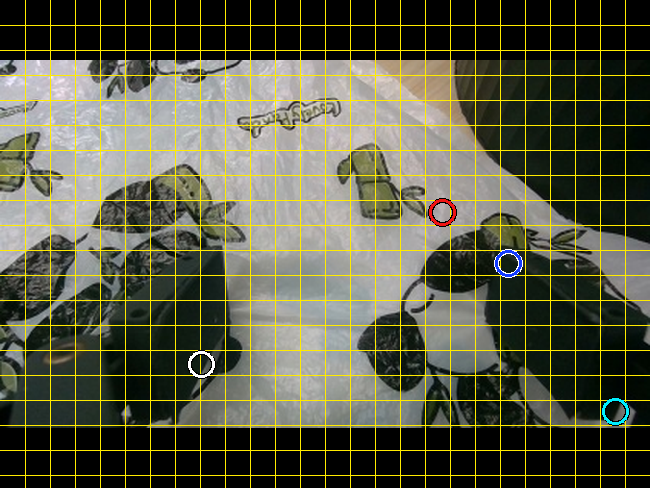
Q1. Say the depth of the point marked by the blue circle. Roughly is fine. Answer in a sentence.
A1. It's 9cm away.

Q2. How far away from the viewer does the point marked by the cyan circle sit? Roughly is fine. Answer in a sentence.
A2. It's about 7cm away.

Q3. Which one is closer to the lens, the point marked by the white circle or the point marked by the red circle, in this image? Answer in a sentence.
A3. That's the point marked by the white circle.

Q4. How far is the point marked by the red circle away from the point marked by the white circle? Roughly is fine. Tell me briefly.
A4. 11cm or so.

